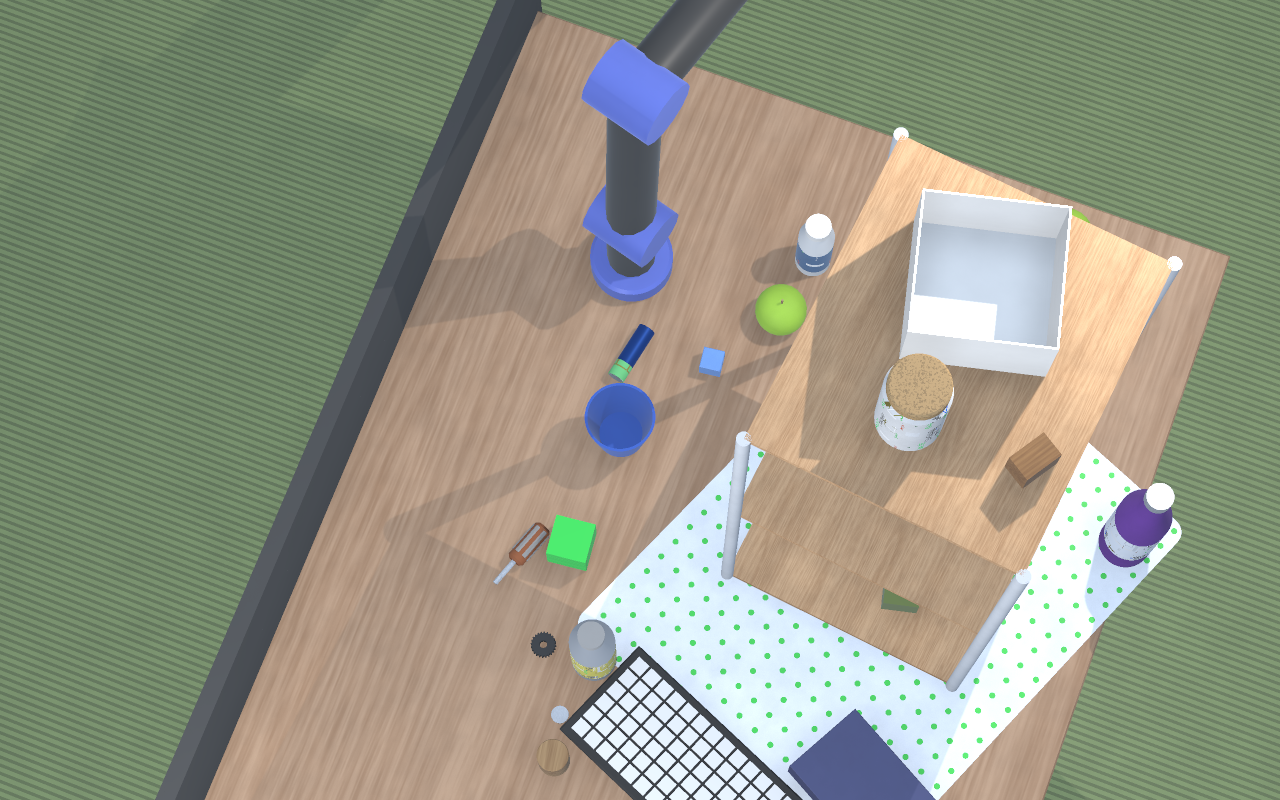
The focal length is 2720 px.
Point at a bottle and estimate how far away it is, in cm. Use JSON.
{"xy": [1137, 525], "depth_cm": 296.9}
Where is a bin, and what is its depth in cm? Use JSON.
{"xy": [986, 282], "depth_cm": 255.2}
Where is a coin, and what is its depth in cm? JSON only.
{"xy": [559, 714], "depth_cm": 308.0}
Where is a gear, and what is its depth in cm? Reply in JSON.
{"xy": [545, 650], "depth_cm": 309.2}
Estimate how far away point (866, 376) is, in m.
2.532
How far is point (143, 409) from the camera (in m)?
3.826
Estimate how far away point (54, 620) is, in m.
3.749
